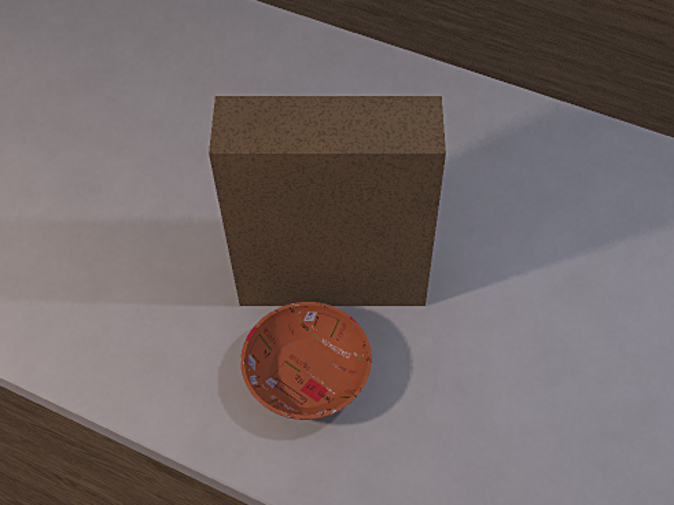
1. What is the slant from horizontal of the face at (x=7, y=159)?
0 deg
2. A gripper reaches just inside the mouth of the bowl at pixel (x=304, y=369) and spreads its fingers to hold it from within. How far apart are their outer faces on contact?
11 cm
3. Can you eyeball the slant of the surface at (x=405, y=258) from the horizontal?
90 deg
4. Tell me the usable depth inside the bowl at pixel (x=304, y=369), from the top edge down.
3 cm
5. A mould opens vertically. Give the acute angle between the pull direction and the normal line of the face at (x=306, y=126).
0 deg
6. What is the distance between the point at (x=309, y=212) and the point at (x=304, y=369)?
16 cm
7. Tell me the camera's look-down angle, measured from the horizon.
56 deg
